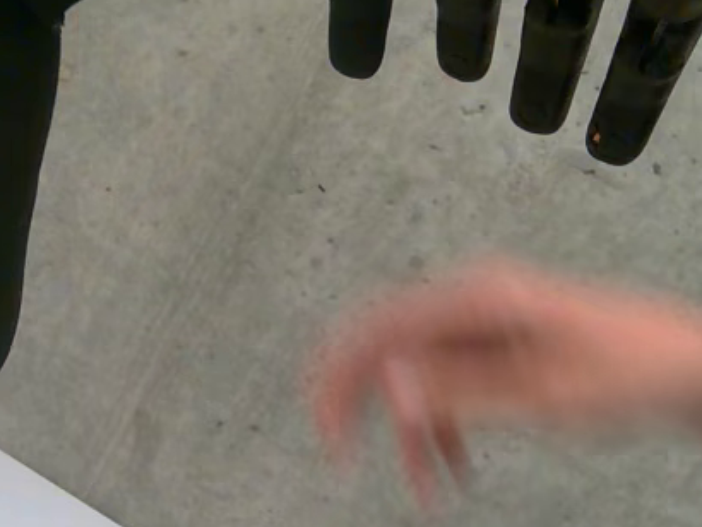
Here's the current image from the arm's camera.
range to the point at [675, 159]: 0.679 metres
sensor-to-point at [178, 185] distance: 0.741 metres
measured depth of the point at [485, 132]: 0.705 metres
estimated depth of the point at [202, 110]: 0.746 metres
